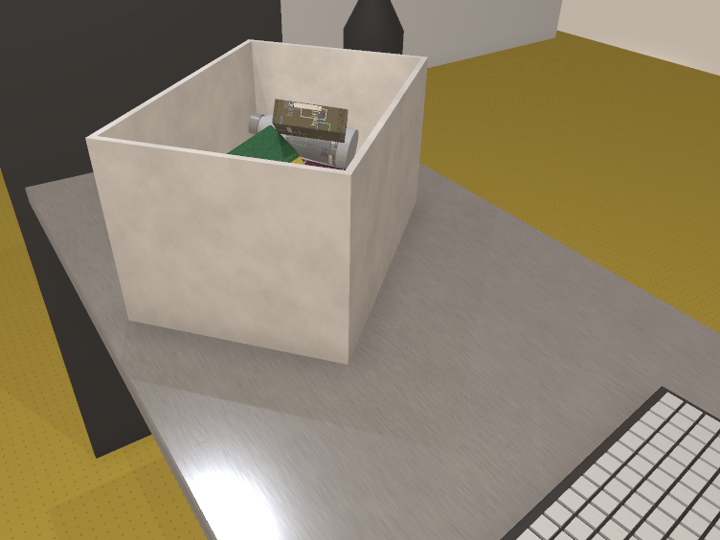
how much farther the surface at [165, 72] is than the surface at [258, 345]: 59 cm
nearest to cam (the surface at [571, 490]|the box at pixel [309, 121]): The surface at [571, 490]
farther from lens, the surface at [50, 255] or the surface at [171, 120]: The surface at [50, 255]
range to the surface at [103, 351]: 150 cm
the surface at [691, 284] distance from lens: 236 cm
